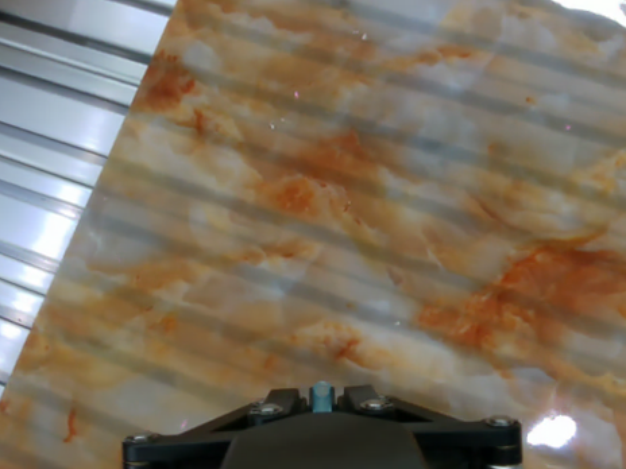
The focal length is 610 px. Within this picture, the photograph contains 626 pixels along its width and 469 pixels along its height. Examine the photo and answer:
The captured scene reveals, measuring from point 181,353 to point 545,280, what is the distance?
238 mm

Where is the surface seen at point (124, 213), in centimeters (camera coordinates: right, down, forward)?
(-12.9, -1.4, 42.3)

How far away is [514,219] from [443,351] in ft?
0.319

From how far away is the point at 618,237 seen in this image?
1.256 ft

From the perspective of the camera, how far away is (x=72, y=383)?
403 mm

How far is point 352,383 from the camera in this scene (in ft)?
1.255

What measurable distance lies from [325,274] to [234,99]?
0.140m

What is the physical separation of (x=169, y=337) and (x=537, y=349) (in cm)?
23.5

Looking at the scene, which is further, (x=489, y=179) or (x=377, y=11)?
(x=377, y=11)

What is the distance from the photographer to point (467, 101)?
0.411 meters

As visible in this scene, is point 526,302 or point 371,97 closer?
point 526,302

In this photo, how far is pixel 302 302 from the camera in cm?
39.7

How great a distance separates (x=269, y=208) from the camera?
0.412 metres

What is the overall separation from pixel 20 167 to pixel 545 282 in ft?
1.201

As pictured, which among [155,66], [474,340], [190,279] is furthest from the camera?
[155,66]

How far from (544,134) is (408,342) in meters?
0.165

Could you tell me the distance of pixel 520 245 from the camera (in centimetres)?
38.9

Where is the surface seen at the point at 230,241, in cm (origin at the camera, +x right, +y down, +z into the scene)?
(-5.6, 0.5, 41.0)

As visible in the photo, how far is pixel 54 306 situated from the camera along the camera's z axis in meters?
0.415

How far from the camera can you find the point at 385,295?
39.2 centimetres

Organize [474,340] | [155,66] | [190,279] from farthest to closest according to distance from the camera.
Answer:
[155,66] → [190,279] → [474,340]

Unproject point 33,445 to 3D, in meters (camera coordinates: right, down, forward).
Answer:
(-0.181, 0.136, 0.398)

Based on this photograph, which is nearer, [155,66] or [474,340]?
[474,340]
